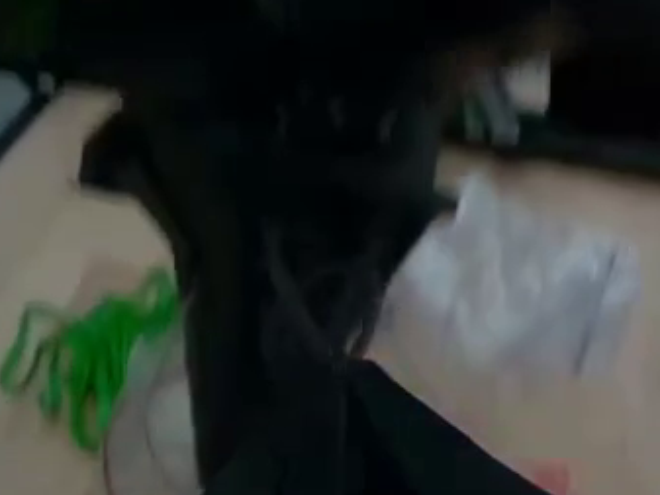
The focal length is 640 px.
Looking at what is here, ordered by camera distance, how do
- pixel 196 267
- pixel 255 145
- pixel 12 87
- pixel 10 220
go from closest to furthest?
1. pixel 255 145
2. pixel 196 267
3. pixel 10 220
4. pixel 12 87

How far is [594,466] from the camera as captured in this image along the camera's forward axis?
38.0 cm

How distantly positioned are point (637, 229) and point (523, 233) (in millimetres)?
110

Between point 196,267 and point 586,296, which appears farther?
point 586,296

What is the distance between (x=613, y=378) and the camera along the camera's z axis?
0.436 m

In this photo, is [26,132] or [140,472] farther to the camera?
[26,132]

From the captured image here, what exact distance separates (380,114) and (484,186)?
1.536ft

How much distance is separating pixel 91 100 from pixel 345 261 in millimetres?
542

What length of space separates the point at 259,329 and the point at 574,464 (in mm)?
317

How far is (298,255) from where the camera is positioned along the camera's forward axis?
130mm

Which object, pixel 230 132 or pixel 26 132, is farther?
pixel 26 132

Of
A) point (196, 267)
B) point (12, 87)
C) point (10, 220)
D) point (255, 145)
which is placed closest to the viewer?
point (255, 145)

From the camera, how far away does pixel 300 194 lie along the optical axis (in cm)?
12.3

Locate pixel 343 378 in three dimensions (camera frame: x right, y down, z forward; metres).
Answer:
(0.002, 0.020, 0.095)

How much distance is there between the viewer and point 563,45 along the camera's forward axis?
84 millimetres

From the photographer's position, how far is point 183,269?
0.147 m

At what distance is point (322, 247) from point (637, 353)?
0.395 m

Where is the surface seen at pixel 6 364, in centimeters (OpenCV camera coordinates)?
(-19.6, 7.1, 36.4)

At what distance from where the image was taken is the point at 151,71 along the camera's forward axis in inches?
4.92

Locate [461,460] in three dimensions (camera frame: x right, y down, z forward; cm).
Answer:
(1.4, 2.3, 6.8)

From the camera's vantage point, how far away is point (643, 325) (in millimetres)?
478

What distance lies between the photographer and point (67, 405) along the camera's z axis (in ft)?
1.148

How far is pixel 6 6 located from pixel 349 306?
0.090 meters
